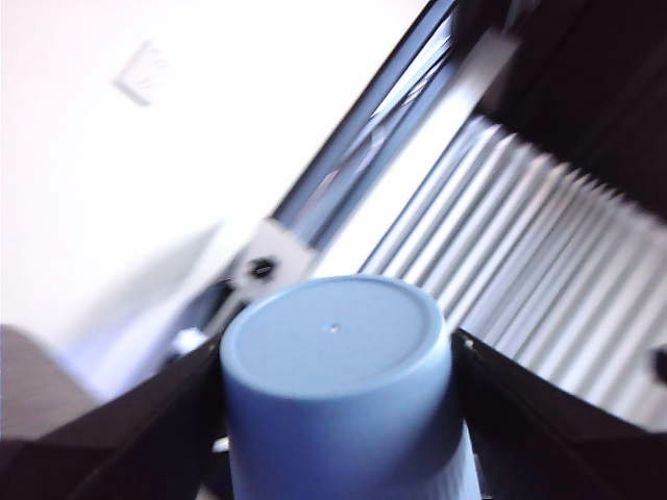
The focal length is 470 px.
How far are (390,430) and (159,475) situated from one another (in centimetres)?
4.5

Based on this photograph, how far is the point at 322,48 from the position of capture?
3.626 ft

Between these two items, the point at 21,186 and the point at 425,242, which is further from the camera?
the point at 425,242

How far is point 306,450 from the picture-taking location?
0.313ft

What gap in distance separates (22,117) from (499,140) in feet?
9.085

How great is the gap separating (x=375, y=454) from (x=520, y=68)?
3439 mm

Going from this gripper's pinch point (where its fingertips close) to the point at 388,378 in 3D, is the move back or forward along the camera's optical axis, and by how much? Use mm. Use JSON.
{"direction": "back", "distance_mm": 37}

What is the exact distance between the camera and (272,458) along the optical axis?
0.099 meters

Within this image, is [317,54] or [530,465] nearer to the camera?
[530,465]

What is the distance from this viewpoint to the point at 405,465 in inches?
3.88

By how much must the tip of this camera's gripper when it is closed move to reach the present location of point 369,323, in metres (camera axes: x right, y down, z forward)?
(0.007, -0.010, -0.020)

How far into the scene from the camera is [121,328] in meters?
1.180

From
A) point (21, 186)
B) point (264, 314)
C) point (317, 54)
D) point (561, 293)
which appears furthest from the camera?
point (561, 293)

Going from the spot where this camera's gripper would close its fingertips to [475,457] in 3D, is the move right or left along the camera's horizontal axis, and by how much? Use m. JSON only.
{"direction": "right", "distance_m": 0.045}

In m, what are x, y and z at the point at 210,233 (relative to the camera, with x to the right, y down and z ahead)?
(-0.342, -0.044, 1.233)

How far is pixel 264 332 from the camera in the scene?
0.377ft

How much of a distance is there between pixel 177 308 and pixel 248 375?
1.336 meters

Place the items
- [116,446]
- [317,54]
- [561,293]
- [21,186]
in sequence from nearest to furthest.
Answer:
[116,446], [21,186], [317,54], [561,293]

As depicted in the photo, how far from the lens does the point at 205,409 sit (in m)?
0.110

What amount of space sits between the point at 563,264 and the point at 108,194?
260.8cm

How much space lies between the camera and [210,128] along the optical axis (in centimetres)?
97.5

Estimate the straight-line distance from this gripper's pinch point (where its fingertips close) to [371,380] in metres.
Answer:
0.038

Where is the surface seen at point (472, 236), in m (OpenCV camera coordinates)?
(0.803, -0.085, 2.895)

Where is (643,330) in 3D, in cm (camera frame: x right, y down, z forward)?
(170.3, 45.1, 268.0)

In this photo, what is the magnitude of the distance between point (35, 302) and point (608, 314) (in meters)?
2.798

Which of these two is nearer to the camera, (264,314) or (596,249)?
(264,314)

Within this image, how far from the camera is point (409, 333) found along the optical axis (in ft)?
0.355
